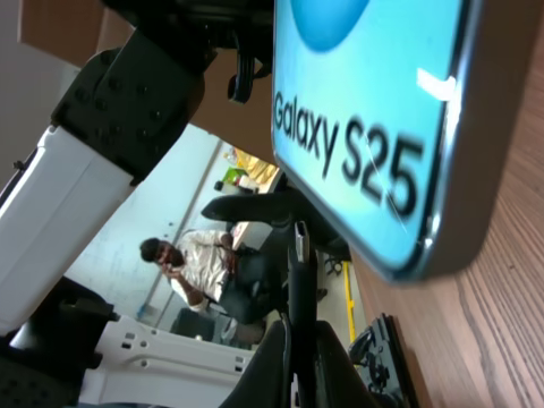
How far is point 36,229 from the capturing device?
249 millimetres

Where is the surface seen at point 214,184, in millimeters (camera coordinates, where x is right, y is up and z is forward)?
(-423, 150, 2823)

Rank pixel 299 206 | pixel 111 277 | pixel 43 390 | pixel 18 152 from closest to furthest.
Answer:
1. pixel 43 390
2. pixel 299 206
3. pixel 18 152
4. pixel 111 277

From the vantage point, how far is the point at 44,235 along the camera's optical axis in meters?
0.252

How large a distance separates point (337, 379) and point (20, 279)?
27.6 centimetres

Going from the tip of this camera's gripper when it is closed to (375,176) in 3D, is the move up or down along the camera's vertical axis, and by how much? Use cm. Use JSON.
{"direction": "up", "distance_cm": 3.8}

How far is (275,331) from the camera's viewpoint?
8.4 cm

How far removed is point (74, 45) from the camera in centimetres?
74.2

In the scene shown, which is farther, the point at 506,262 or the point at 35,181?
the point at 506,262

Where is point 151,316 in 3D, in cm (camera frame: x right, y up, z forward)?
(-114.9, -108.4, 363.6)

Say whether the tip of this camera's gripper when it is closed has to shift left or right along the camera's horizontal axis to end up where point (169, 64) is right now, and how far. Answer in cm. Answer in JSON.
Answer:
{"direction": "left", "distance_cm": 6.1}

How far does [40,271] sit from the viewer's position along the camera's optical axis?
26.6 centimetres

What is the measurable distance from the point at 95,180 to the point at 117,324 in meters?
0.169

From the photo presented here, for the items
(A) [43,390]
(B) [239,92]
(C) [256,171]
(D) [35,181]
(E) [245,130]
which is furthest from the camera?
(C) [256,171]

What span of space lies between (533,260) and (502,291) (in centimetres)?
4.7

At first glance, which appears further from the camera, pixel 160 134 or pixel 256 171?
pixel 256 171

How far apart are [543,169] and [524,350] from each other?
19.6 cm

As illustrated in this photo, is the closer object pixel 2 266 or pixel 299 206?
pixel 2 266

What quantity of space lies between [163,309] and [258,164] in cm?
207.2

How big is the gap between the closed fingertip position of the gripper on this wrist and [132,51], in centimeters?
16.7

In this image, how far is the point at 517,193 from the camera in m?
0.403

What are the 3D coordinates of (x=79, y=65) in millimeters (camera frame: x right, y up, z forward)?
(-386, 281, 774)

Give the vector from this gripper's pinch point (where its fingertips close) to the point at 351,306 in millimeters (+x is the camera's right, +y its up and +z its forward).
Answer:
(467, -571, 2044)

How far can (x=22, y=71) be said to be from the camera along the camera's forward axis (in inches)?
94.22

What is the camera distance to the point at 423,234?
0.032 m

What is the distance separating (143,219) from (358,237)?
124.77 inches

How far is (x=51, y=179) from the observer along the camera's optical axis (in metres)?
0.233
